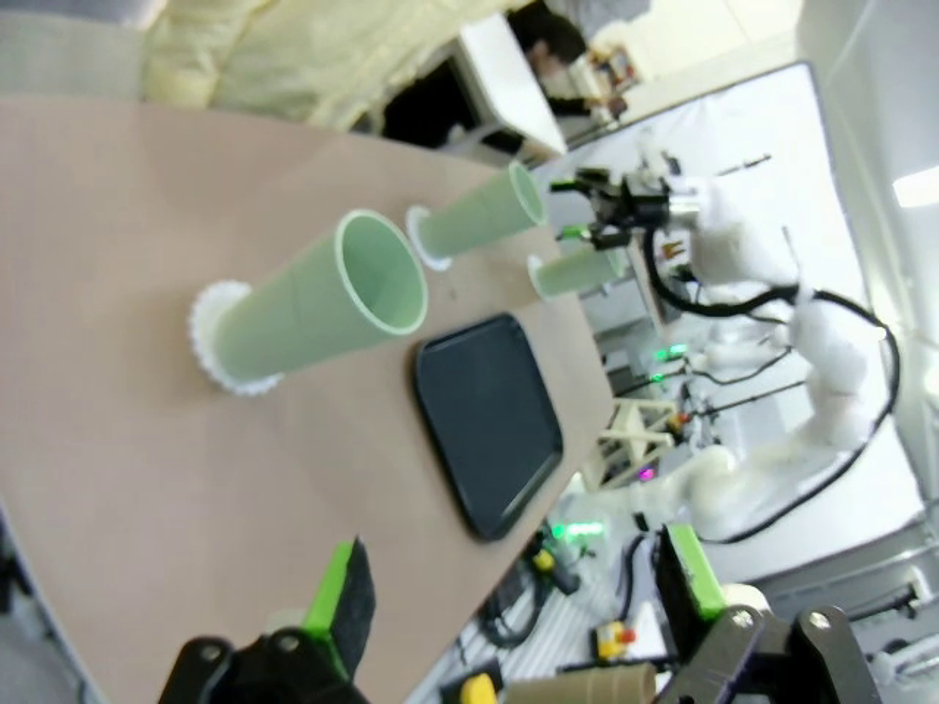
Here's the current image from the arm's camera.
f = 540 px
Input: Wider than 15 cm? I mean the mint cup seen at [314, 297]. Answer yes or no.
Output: No.
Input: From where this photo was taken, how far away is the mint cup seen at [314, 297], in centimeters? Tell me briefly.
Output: The camera is 32 cm from the mint cup seen at [314, 297].
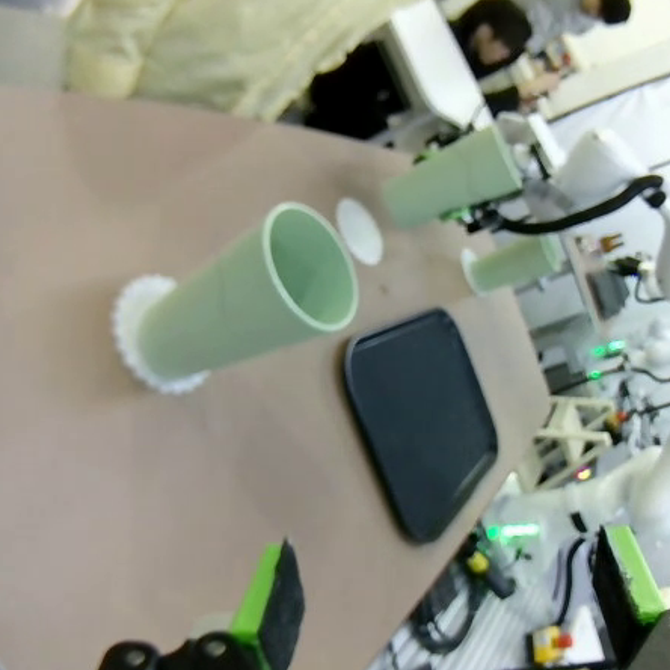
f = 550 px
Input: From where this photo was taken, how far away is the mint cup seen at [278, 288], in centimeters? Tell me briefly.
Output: The camera is 31 cm from the mint cup seen at [278, 288].
